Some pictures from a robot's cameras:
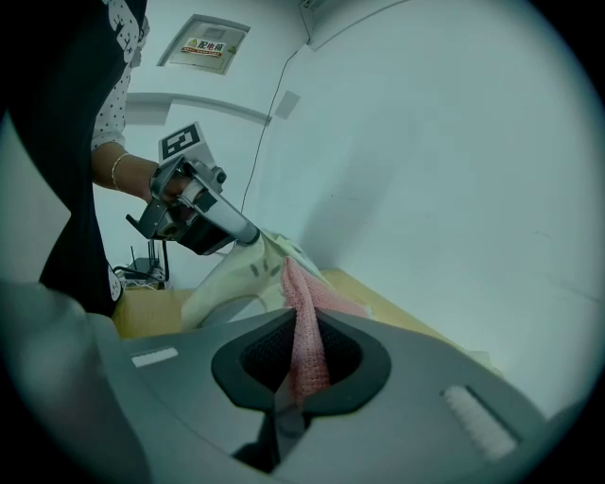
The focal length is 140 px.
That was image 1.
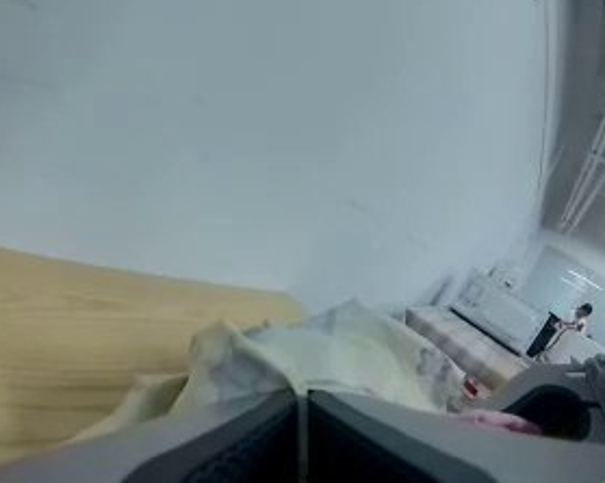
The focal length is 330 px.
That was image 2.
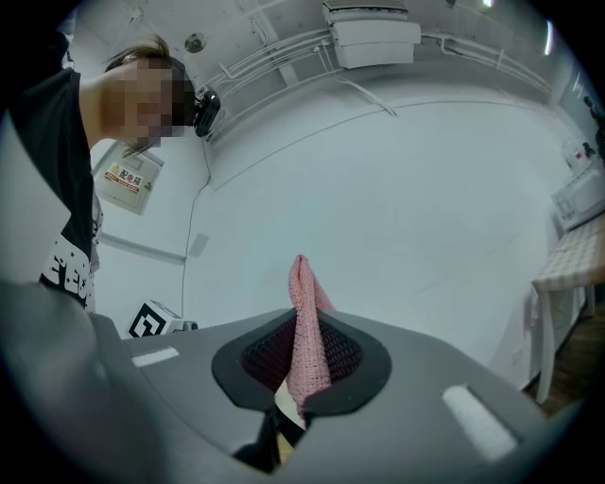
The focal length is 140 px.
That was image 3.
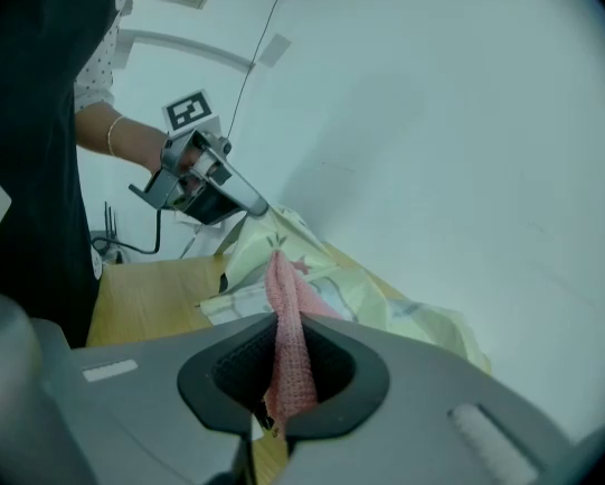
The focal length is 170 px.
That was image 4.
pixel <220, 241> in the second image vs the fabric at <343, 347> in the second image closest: fabric at <343, 347> in the second image
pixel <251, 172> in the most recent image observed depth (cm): 91.5
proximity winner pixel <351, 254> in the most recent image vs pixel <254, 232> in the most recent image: pixel <254, 232> in the most recent image
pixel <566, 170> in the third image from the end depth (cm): 349.0
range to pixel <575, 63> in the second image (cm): 197.8
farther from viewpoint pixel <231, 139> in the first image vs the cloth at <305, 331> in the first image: pixel <231, 139> in the first image
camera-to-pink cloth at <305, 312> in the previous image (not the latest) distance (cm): 9.6
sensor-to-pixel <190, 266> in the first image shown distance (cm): 89.0
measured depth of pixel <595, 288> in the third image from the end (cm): 420.9
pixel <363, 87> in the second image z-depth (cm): 56.1
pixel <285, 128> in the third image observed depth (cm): 109.6
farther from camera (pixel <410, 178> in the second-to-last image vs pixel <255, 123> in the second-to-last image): pixel <255, 123> in the second-to-last image
